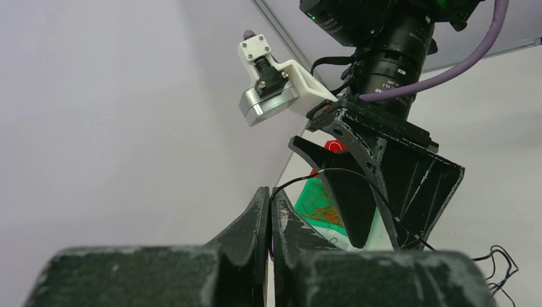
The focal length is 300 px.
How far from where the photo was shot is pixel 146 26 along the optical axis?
2.448 feet

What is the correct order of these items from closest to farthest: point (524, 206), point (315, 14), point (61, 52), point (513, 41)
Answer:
point (315, 14)
point (524, 206)
point (61, 52)
point (513, 41)

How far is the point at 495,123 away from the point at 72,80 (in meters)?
0.894

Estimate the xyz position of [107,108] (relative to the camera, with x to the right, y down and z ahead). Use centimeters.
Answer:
(-37.4, -10.4, 67.5)

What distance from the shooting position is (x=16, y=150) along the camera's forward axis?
0.569 metres

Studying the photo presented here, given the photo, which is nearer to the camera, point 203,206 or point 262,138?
point 203,206

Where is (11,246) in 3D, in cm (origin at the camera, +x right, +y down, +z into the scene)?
(-48.5, 17.4, 55.0)

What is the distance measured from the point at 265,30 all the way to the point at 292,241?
101.8cm

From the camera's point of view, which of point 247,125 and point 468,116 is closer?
point 468,116

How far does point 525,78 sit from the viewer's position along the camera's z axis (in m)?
0.611

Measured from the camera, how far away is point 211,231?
81.5 cm

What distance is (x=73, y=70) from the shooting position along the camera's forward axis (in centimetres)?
64.0

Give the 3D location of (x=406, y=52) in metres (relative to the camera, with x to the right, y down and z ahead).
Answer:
(0.109, -0.081, 0.234)

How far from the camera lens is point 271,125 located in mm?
982

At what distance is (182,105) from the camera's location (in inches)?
31.08

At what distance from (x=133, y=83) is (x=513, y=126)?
0.829 metres

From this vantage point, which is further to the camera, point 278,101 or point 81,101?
point 81,101

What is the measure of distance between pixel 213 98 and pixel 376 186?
0.716m

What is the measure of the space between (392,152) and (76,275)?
0.201 metres

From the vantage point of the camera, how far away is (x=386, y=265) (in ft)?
0.104

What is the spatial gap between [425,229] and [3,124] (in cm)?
72.1

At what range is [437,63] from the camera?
2.848ft

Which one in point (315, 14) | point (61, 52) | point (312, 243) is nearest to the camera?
point (312, 243)
